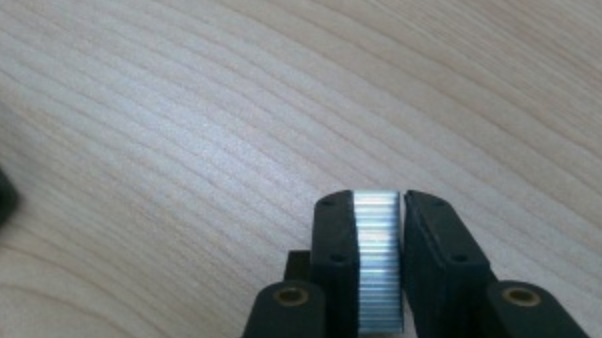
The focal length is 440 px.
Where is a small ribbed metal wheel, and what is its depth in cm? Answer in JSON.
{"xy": [379, 265], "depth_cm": 9.3}
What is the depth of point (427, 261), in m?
0.080
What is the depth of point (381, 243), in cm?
9.3
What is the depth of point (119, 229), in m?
0.119
